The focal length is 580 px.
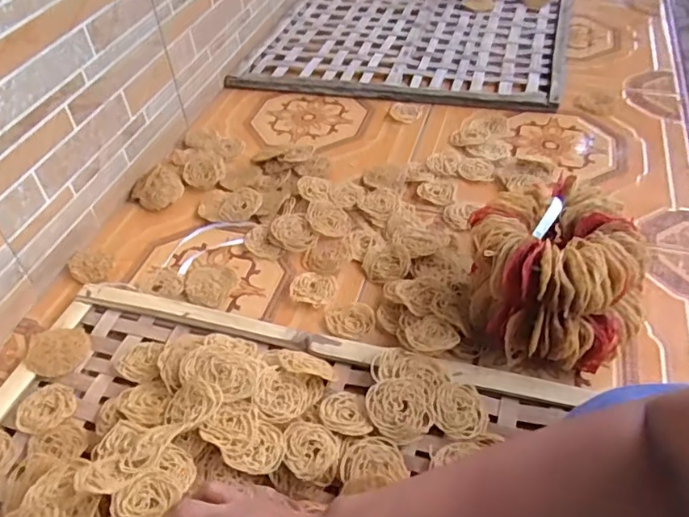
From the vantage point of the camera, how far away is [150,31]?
0.845 meters

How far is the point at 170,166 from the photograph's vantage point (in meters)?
0.875

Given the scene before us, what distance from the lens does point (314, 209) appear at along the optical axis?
782 millimetres

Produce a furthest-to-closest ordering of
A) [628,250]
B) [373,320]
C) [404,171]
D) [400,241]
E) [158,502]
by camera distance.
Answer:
[404,171]
[400,241]
[373,320]
[628,250]
[158,502]

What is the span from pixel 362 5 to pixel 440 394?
95.3cm

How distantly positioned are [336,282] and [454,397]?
207mm

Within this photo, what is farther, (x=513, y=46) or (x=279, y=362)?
(x=513, y=46)

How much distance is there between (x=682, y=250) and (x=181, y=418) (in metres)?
0.604

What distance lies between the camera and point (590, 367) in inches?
22.91

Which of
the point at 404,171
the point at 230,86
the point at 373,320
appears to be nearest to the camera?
the point at 373,320

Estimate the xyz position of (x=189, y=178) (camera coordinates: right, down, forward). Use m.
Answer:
(-0.231, -0.118, 0.849)

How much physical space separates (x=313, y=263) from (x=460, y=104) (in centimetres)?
40.6

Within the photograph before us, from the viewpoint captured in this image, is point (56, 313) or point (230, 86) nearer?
point (56, 313)

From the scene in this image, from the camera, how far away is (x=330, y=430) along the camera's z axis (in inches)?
21.23

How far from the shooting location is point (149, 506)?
457 millimetres

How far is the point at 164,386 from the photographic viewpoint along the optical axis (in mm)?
572

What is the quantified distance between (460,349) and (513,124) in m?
0.427

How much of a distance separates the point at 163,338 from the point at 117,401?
0.095 meters

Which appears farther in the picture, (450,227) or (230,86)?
(230,86)

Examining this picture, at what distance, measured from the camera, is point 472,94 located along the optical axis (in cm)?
95.6

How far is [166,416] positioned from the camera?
540 mm

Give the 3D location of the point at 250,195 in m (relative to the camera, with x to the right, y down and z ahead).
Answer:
(-0.132, -0.088, 0.805)

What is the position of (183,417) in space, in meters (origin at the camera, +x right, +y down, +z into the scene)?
(-0.149, 0.147, 0.529)
